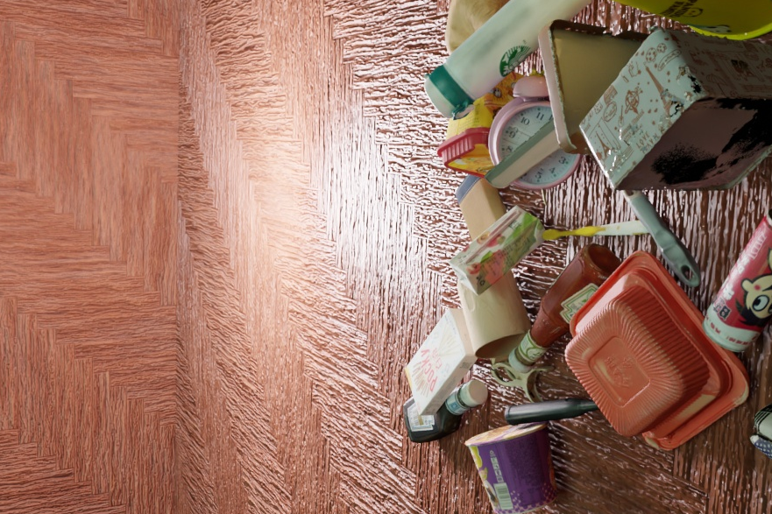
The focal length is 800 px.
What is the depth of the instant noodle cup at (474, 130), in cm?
105.7
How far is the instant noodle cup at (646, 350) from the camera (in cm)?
83.8
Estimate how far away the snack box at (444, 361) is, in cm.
117.4
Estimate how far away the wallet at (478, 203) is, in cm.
113.3
